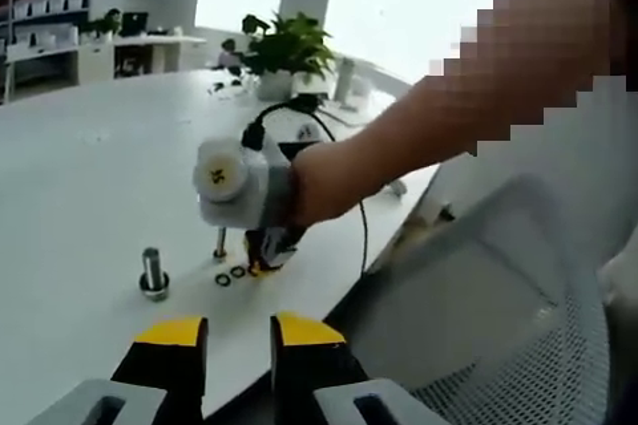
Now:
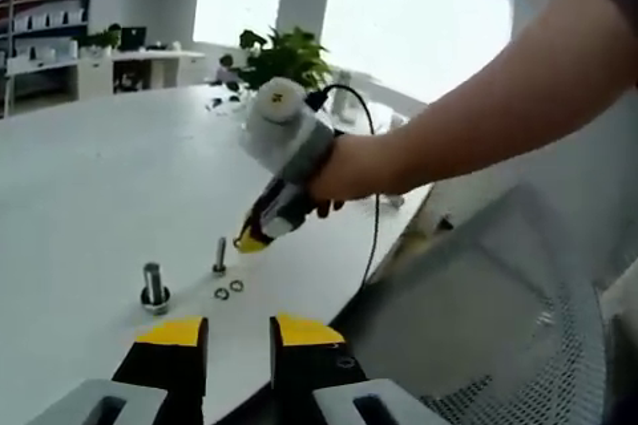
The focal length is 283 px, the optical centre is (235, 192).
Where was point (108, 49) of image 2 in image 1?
[109, 35]
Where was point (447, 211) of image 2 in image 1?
[448, 202]
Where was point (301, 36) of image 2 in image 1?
[304, 22]
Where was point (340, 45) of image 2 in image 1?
[344, 32]
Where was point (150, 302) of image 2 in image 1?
[150, 288]
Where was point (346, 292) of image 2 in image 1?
[345, 282]
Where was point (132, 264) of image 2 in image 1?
[131, 250]
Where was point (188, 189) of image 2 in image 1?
[188, 174]
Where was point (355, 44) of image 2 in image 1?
[358, 32]
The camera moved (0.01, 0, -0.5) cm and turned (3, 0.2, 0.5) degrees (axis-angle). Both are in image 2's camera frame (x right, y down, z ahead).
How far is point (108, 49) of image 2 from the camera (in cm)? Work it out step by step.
In image 1: (109, 35)
Lens distortion: too large to triangulate
Estimated depth ~ 287.7 cm
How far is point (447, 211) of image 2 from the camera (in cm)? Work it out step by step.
In image 1: (448, 202)
Lens distortion: too large to triangulate
Estimated depth ~ 195.7 cm
